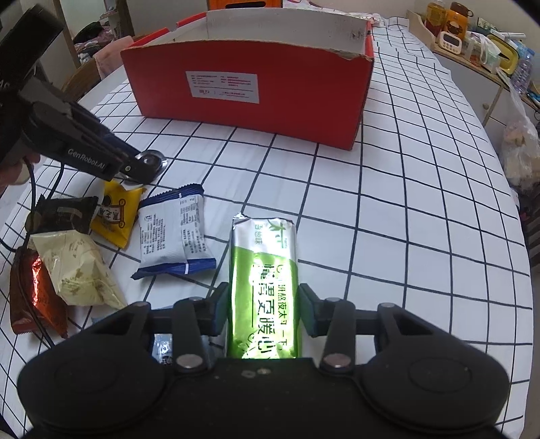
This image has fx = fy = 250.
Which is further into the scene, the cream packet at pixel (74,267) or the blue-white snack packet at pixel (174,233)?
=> Given the cream packet at pixel (74,267) and the blue-white snack packet at pixel (174,233), the farther one from the lens is the blue-white snack packet.
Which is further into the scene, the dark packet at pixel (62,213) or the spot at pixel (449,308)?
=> Given the dark packet at pixel (62,213) and the spot at pixel (449,308), the farther one from the lens is the dark packet at pixel (62,213).
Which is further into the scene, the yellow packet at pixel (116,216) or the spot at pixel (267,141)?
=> Given the yellow packet at pixel (116,216) and the spot at pixel (267,141), the farther one from the lens is the spot at pixel (267,141).
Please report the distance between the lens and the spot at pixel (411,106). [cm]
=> Seen from the camera, the spot at pixel (411,106) lies at a depth of 30.2 centimetres.
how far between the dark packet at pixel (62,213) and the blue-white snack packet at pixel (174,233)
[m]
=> In the real scene, the dark packet at pixel (62,213) and the blue-white snack packet at pixel (174,233) are separated by 0.131 metres, point to point.
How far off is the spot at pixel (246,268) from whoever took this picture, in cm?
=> The camera is separated from the spot at pixel (246,268) by 14.4 centimetres.
